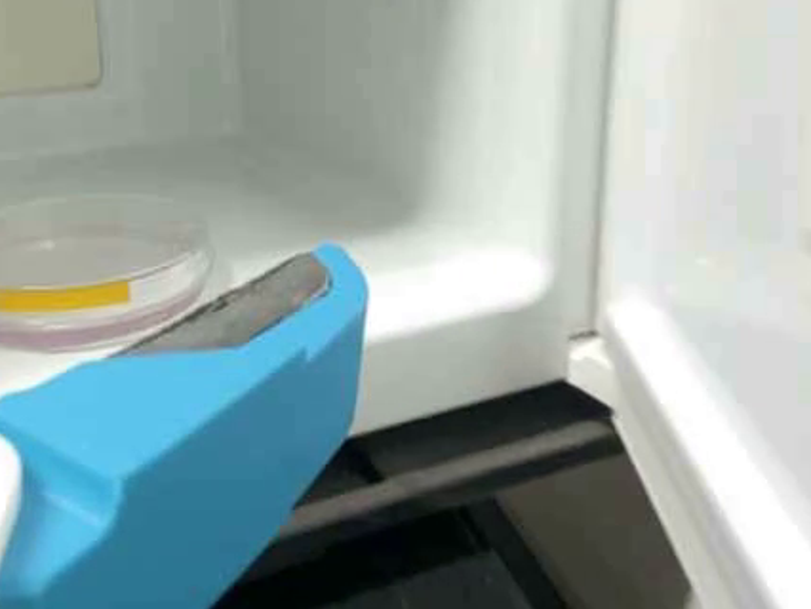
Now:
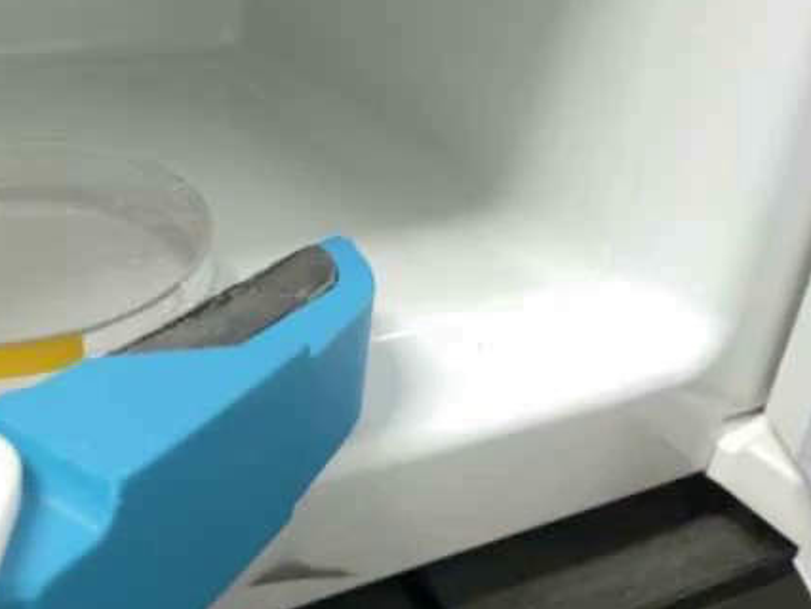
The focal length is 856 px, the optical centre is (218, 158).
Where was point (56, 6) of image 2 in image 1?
[98, 113]
